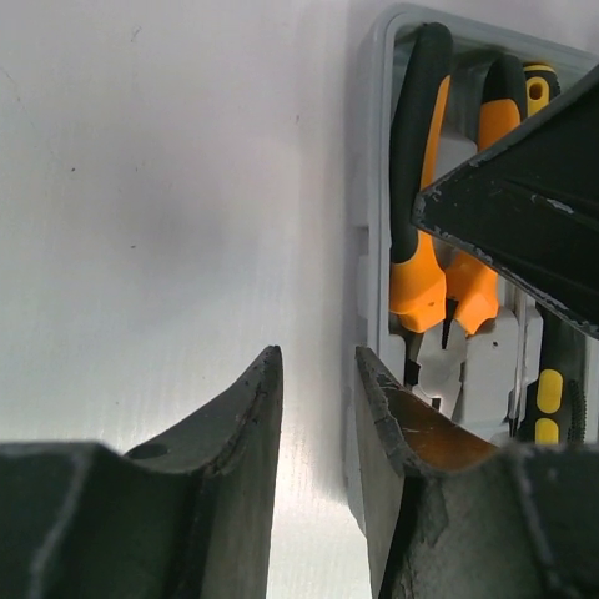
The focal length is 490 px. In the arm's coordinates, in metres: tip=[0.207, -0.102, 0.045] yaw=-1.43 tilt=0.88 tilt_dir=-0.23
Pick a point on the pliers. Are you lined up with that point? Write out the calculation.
Pliers: at (421, 164)
Going straight down, the gripper lands at: (278, 343)
Error right in the image ≈ 0.047 m
Error up in the image ≈ 0.065 m
Image right, in the arm's axes = (cos(yaw), sin(yaw)) = (cos(-1.43), sin(-1.43)) = (0.140, -0.990)
Image up, in the arm's axes = (-sin(yaw), cos(yaw)) = (0.990, 0.140)
Move = error right * image right + error up * image up = 0.047 * (0.140, -0.990) + 0.065 * (0.990, 0.140) = (0.071, -0.037) m
Goal = tip + move = (0.207, -0.102) + (0.071, -0.037) = (0.278, -0.139) m
Distance to move = sqrt(0.071^2 + (-0.037)^2) = 0.080 m
Lined up (within 0.02 m)? 0.080 >= 0.02, so no
